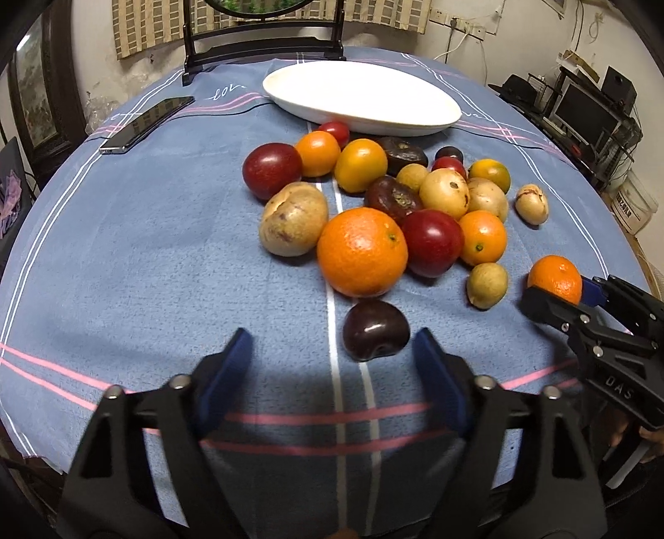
Seen by the camera, which item is not farther right, the black phone or the dark plum? -> the black phone
To crop away whatever lies beyond the black phone, on the side opposite the dark plum, which edge of the image would you trim, right or left? -> left
First claim: the black phone is nearer the camera than the dark plum. Second claim: the dark plum is nearer the camera than the black phone. Which is true, the second claim or the first claim? -> the second claim
Suppose a lens blur is added that grows stronger with distance from the camera. Which of the black phone or the dark plum would be less blurred? -> the dark plum
